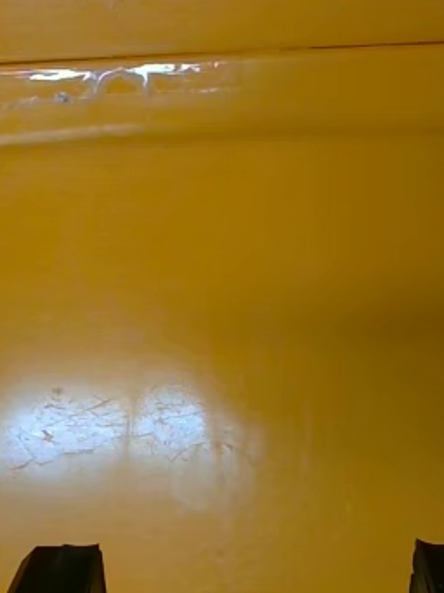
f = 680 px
Q1. I want to know how far point [333, 89] is from the camera.
A1. 177mm.

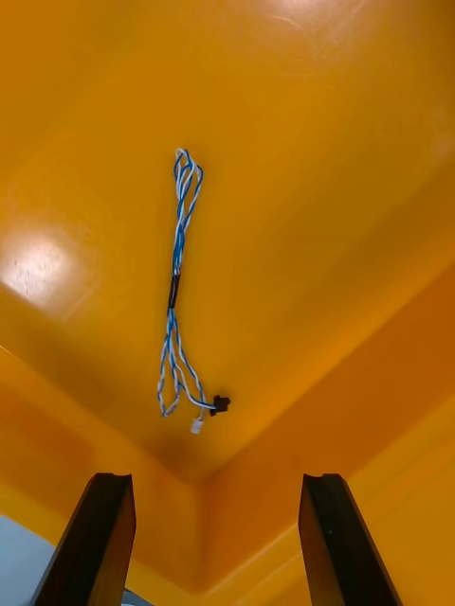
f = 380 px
Q2. I want to know how far point [430, 266] is from the camera.
A2. 207mm.

